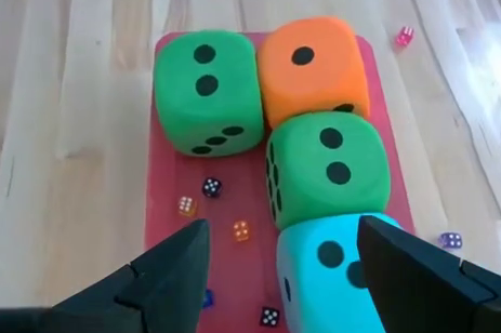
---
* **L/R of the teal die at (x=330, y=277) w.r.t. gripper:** right
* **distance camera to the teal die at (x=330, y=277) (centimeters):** 21.5
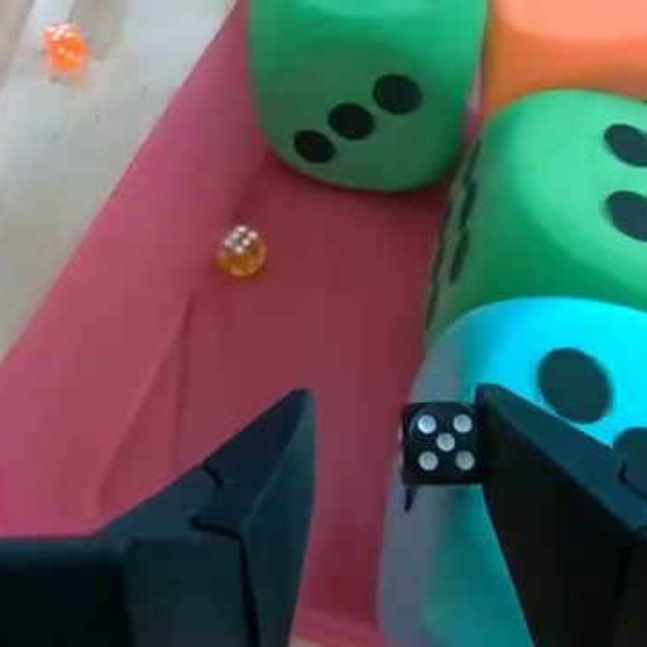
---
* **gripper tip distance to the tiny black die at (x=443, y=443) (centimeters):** 0.8
